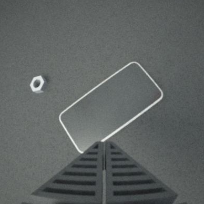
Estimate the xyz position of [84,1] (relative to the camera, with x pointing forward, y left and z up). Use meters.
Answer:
(0.281, 0.040, 0.228)

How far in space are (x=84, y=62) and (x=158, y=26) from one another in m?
0.15

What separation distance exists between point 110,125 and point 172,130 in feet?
0.30

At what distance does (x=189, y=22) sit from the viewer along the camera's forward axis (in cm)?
22.6

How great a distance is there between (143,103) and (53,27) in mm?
242

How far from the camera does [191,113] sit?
0.19 m

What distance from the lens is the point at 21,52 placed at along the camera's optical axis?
28.0 cm

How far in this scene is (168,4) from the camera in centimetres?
24.3

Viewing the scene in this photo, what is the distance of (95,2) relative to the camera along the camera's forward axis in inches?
10.80

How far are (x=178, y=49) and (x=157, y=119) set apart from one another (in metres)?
0.13

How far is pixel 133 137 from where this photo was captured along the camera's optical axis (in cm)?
20.1

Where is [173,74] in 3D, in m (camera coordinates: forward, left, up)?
(0.210, -0.110, 0.045)

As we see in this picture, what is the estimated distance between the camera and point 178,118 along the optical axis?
19.4cm

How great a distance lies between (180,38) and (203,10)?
4.83 inches

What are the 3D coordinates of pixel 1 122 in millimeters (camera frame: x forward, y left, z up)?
(252, 206, -36)

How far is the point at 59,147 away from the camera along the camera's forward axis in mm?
217

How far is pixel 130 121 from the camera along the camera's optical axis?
200mm
